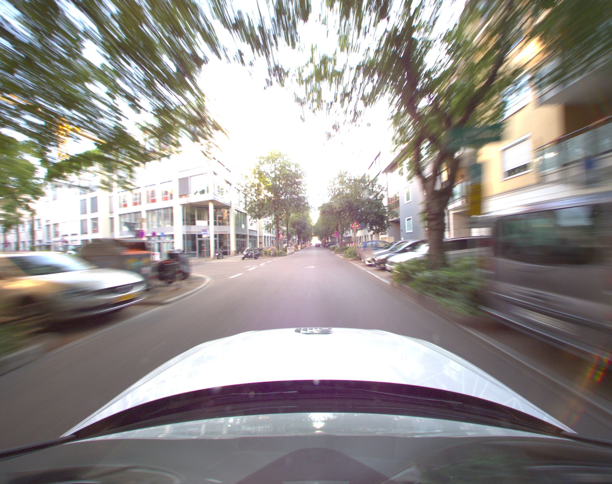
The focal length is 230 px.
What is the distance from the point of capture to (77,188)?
5.93 metres

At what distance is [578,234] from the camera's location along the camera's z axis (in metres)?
2.32

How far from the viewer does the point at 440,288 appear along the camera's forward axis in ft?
17.1

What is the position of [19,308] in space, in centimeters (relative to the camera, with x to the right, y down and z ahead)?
(-525, 120, 414)

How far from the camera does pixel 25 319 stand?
421 centimetres

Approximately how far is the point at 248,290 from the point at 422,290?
17.3ft

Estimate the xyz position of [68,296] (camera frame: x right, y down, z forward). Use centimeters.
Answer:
(-448, 102, 424)

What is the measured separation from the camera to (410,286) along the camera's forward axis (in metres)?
6.34

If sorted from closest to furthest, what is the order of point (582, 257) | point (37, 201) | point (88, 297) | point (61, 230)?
point (582, 257) → point (88, 297) → point (37, 201) → point (61, 230)

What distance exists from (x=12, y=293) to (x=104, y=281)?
4.40 feet

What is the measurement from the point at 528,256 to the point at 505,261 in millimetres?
376

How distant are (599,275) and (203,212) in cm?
3147

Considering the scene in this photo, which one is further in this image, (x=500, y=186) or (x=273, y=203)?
(x=273, y=203)

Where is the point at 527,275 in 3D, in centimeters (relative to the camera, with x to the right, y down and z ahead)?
(269, 43, 283)

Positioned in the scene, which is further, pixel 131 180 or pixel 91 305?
pixel 131 180

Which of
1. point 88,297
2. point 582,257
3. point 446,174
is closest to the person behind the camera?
point 582,257

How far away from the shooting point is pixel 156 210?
29.1 meters

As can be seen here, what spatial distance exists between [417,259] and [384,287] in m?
1.55

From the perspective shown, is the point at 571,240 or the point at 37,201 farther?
the point at 37,201

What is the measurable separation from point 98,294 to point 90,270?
132 cm

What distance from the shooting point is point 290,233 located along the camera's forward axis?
4879cm

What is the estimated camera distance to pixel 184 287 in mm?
8666

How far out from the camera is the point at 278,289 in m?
7.44
